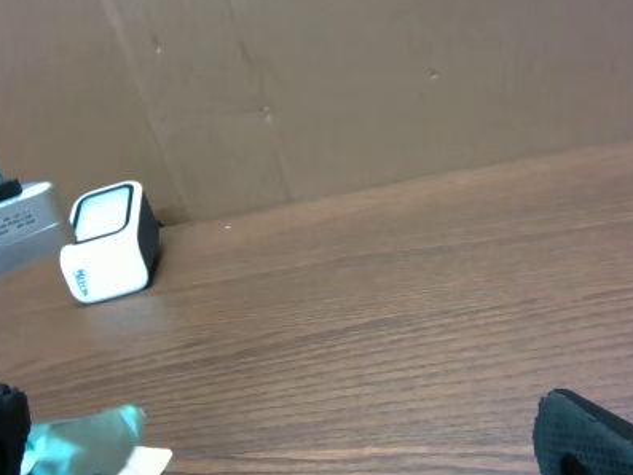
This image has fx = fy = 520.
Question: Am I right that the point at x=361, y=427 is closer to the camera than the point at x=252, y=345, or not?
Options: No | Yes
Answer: Yes

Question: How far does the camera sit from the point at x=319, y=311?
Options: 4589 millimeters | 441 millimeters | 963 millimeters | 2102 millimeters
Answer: 441 millimeters

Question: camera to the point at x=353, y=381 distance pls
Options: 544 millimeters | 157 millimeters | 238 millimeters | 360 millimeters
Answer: 360 millimeters

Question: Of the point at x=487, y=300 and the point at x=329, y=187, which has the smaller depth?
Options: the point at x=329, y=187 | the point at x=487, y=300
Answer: the point at x=487, y=300

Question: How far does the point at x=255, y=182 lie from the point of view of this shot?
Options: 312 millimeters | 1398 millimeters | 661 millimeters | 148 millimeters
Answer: 661 millimeters

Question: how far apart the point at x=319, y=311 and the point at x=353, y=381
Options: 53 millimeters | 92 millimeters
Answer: 92 millimeters

